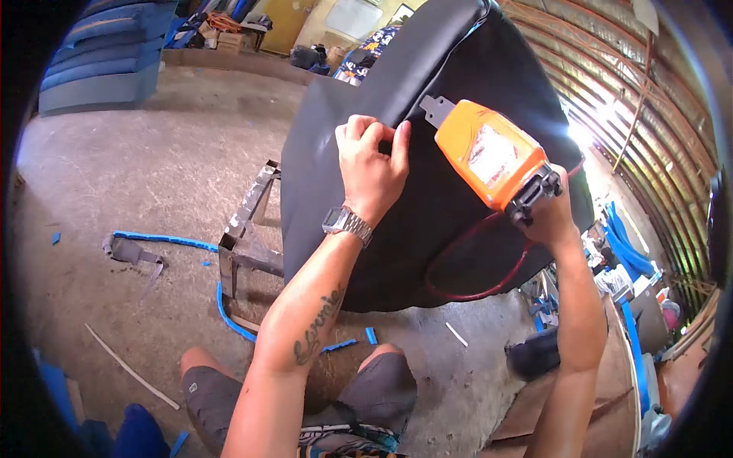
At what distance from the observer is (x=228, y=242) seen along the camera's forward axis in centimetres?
57.1

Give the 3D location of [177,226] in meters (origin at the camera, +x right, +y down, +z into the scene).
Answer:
(-0.898, -0.005, 0.816)

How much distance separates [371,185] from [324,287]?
0.393 feet

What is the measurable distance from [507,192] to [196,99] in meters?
2.908

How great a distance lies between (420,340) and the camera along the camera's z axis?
1.097 m

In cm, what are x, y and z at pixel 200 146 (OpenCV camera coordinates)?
(-115.1, -54.7, 120.6)

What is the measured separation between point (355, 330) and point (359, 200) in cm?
87.1

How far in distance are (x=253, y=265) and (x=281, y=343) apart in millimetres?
449

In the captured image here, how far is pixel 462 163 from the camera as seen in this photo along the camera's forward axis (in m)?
0.162

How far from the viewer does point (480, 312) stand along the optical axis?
1514mm

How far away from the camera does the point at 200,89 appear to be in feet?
6.220

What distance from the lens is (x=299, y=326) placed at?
22.7 cm

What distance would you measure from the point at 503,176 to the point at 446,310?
1.405m

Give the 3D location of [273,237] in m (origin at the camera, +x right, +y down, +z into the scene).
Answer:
(-0.482, 0.051, 1.092)

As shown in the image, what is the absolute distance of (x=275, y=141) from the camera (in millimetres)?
1697

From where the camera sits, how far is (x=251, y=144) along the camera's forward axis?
59.78 inches

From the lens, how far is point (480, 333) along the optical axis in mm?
1355
